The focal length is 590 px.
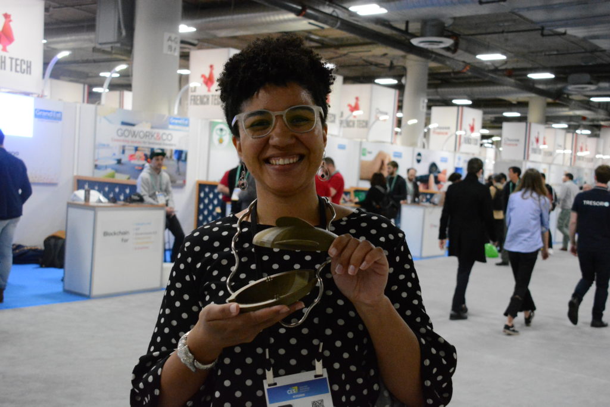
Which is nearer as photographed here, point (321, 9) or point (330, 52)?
point (321, 9)

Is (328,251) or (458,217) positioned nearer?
(328,251)

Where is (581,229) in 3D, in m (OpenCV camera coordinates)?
(2.81, 0.26, 5.96)

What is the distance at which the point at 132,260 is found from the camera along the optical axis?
21.3ft

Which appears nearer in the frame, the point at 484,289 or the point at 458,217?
the point at 458,217

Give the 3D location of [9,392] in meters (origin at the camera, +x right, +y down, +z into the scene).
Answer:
(-1.77, 1.13, 3.51)

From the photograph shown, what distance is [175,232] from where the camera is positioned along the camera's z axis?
7.61 meters

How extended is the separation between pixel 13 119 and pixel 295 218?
762 cm

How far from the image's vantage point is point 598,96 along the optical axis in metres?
19.3

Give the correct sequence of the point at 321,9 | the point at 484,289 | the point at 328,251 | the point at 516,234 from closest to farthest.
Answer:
the point at 328,251
the point at 516,234
the point at 484,289
the point at 321,9

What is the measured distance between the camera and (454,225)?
20.4 feet

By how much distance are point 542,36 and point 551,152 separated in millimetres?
6986

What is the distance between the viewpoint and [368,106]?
13148 millimetres

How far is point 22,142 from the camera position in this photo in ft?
25.7

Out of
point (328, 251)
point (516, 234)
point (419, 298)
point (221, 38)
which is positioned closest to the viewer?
point (328, 251)

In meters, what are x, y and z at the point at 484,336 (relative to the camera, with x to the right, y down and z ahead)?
(1.68, 1.24, 5.50)

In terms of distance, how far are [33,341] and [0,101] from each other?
13.0 feet

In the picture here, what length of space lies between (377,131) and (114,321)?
9.08 metres

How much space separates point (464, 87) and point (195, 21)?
984cm

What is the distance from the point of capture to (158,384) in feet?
3.99

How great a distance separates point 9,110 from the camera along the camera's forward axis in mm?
7438

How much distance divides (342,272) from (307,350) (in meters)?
0.24

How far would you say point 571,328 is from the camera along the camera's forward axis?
6051 mm
